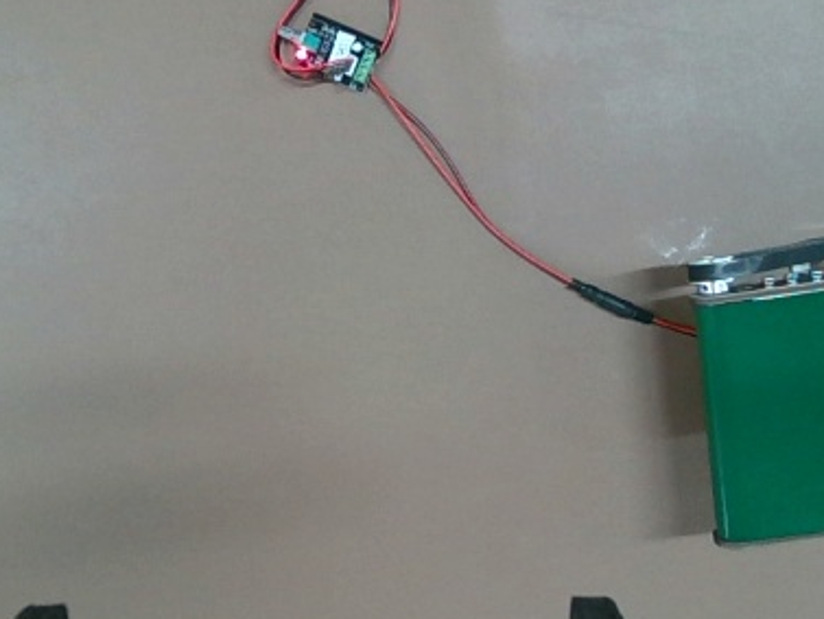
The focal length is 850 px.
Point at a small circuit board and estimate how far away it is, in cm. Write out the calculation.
Location: (344, 51)
Endpoints: (302, 36), (372, 67)
Size in pixels = √((372 - 302)² + (67 - 36)²) = 77 px
Real size ≈ 4.9 cm
Distance = focal length · real size / size in pixels = 850 · 4.9 / 77 = 54.1 cm
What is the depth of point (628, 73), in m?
0.550
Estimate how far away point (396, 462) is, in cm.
58.7
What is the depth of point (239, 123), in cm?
56.1
